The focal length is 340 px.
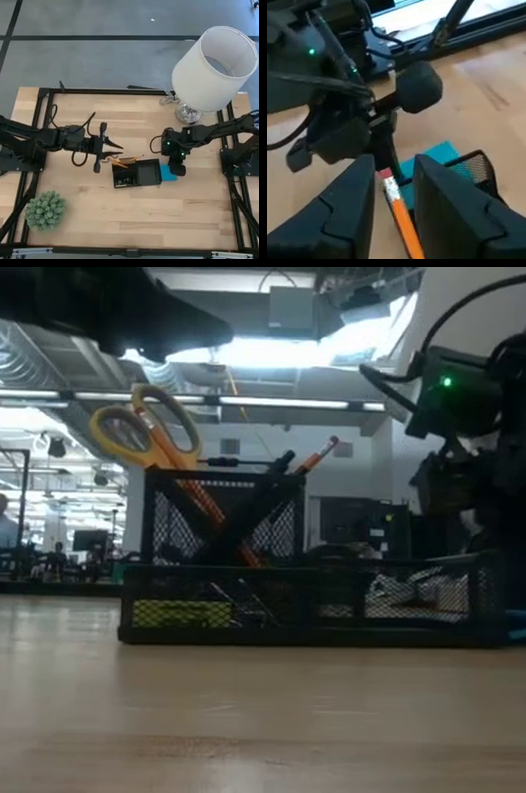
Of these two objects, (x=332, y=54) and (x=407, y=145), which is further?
(x=407, y=145)

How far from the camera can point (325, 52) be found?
0.29 metres

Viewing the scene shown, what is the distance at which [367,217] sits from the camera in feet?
0.25

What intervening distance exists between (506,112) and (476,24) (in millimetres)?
244

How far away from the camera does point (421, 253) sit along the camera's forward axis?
22.0 centimetres

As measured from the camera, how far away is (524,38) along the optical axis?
0.59 metres

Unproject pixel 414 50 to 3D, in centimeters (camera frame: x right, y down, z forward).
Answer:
(3.0, -14.0, 60.3)

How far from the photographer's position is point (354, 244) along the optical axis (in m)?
0.06

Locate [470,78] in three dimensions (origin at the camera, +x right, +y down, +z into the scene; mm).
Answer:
(112, -78, 535)

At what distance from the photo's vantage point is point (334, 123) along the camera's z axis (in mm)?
315

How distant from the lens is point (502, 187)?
365 mm

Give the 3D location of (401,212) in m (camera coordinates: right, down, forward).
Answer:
(0.003, 0.053, 0.222)

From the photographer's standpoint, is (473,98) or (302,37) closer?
(302,37)

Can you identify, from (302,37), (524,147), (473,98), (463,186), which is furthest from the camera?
(473,98)

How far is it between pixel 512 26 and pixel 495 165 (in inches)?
12.57

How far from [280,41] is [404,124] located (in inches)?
10.17

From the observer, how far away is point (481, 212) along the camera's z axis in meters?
0.07

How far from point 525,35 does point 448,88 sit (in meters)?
0.18

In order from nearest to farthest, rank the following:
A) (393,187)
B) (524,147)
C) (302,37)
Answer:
1. (393,187)
2. (302,37)
3. (524,147)

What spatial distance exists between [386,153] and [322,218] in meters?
0.32

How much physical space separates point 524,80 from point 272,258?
0.51m

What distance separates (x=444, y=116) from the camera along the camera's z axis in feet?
1.57
